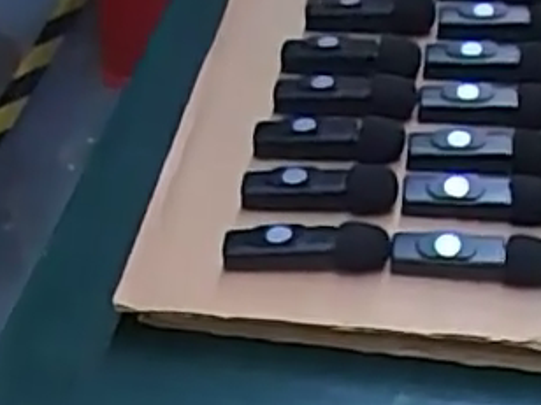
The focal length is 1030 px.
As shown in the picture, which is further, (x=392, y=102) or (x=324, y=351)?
(x=392, y=102)

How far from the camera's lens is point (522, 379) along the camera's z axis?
1.301 ft

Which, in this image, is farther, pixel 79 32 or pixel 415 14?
pixel 79 32

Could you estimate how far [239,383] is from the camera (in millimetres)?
408

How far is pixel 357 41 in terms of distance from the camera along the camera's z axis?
49.2 centimetres

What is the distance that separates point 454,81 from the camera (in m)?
0.466

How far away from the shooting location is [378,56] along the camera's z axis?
1.589ft

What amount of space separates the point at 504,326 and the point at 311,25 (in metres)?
0.203

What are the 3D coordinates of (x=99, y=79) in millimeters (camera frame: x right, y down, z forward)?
(-262, -189, 1647)

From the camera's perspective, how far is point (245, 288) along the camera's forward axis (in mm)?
409

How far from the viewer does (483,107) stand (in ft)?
1.492

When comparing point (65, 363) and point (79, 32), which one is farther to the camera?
point (79, 32)

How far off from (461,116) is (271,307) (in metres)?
0.129

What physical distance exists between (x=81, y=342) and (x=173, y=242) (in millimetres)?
53

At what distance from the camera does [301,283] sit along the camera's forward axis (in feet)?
1.343

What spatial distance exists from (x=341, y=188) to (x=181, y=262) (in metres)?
0.071

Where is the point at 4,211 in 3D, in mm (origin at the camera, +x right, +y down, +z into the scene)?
(-366, 13, 1482)

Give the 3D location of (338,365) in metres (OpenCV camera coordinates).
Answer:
(0.027, 0.065, 0.410)

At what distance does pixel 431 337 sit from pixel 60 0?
1464 millimetres

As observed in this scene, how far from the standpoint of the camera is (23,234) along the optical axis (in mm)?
1471

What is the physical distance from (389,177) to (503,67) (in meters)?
0.090

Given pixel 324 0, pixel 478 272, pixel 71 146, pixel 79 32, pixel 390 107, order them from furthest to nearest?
pixel 79 32 > pixel 71 146 > pixel 324 0 > pixel 390 107 > pixel 478 272

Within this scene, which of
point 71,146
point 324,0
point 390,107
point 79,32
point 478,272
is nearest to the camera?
point 478,272
